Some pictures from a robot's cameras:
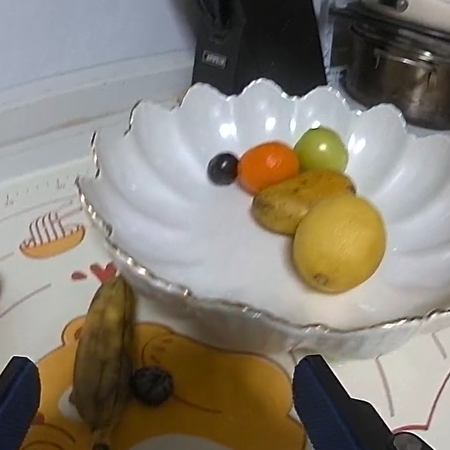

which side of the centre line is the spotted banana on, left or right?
left
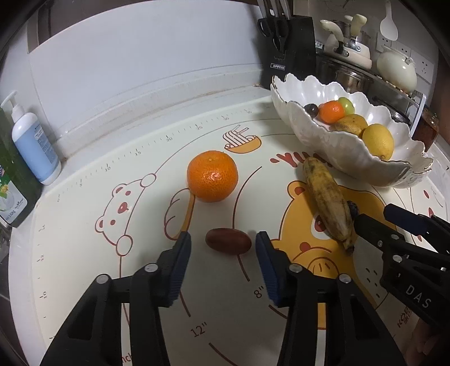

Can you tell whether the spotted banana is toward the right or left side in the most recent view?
right
